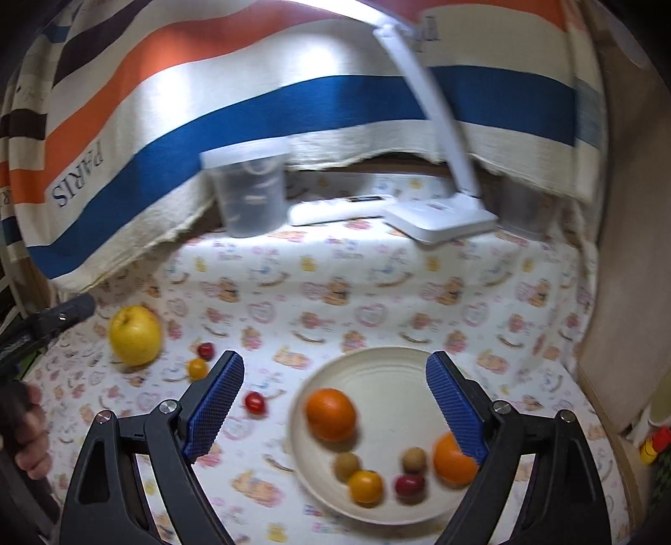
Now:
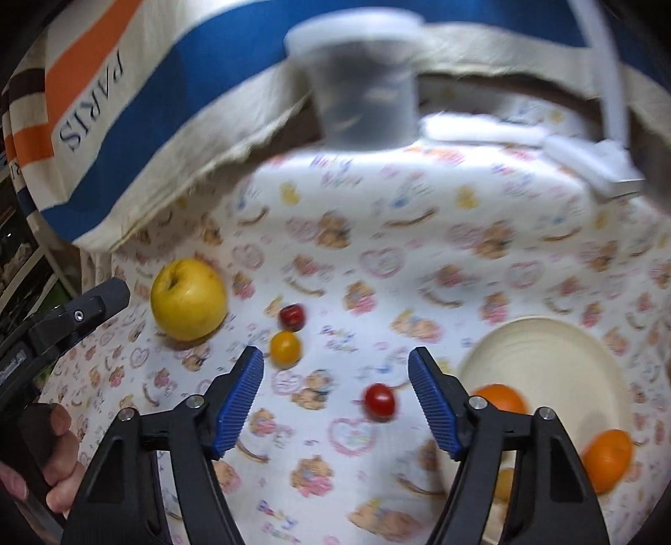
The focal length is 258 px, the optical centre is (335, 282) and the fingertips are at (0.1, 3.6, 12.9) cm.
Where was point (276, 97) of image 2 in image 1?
[195, 197]
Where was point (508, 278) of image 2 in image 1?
[359, 319]
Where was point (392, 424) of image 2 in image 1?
[264, 421]
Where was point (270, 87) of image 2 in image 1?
[191, 191]
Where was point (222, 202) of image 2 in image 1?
[160, 267]
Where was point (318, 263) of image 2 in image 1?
[222, 313]
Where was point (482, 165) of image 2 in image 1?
[318, 240]
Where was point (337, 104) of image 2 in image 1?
[228, 205]
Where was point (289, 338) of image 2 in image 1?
[200, 362]
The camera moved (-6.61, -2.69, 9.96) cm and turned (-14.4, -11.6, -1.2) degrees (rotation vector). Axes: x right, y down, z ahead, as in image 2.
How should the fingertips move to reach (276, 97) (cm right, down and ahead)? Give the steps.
In image 1: (195, 197)
Lens distortion: too large to triangulate
Depth by eye: about 15.3 cm
Right of the camera: about -4.4 cm
Down from the camera: about -14.0 cm
Offset = (right, down, depth) - fingertips = (-4.4, -14.0, 15.3) - (0.1, 3.6, 12.9) = (-4.5, -17.6, 2.4) cm
Between the fingers? no
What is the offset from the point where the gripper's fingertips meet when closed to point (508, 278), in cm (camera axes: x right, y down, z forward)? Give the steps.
In image 1: (359, 319)
Lens distortion: too large to triangulate
Depth by eye: about 19.0 cm
Right of the camera: about 15.2 cm
Down from the camera: about -0.4 cm
Offset = (right, down, depth) - fingertips = (15.2, -0.4, 19.0) - (0.1, 3.6, 12.9) = (15.1, -4.0, 6.1) cm
Between the fingers? no
